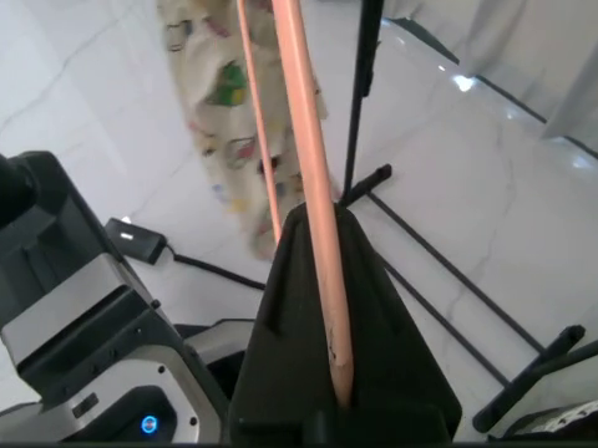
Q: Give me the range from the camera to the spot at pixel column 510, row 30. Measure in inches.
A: 55.4 in
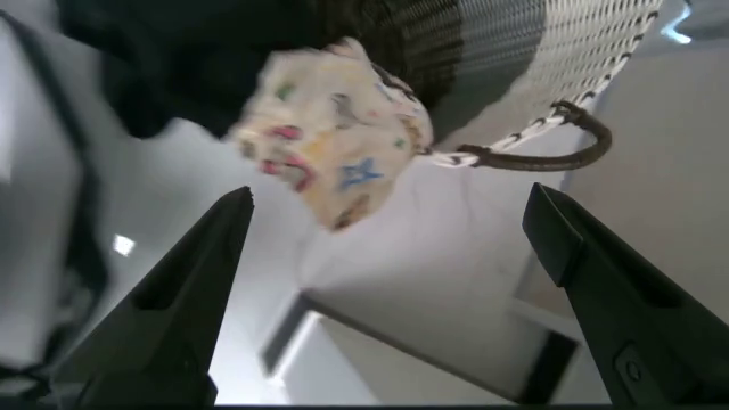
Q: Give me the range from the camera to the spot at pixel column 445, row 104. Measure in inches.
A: 23.6 in
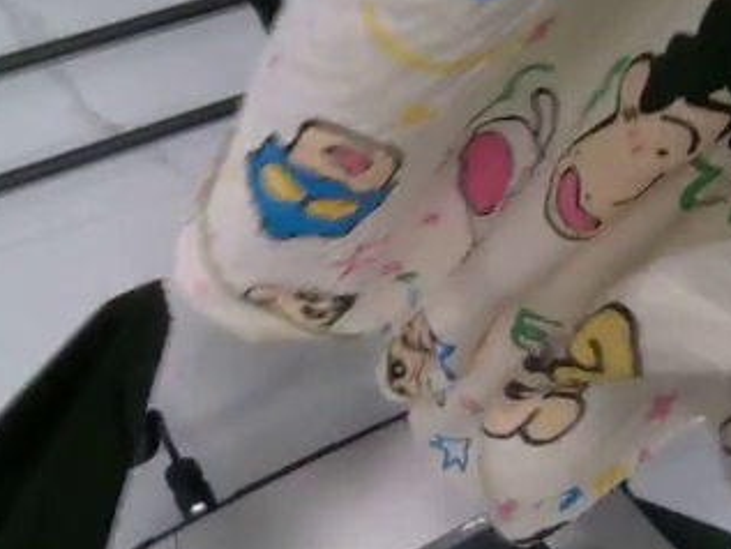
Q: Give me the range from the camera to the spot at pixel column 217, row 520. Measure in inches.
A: 19.2 in
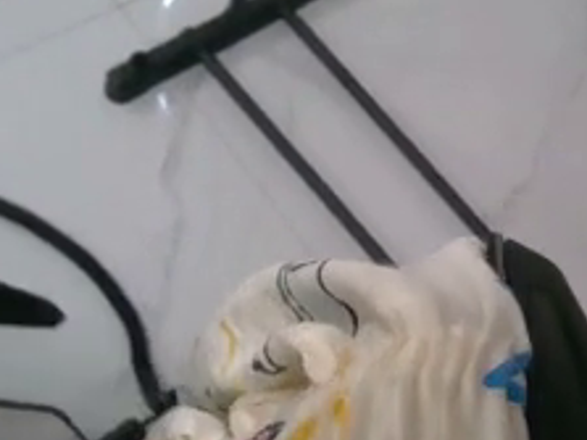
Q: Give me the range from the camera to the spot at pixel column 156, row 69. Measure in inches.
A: 45.7 in
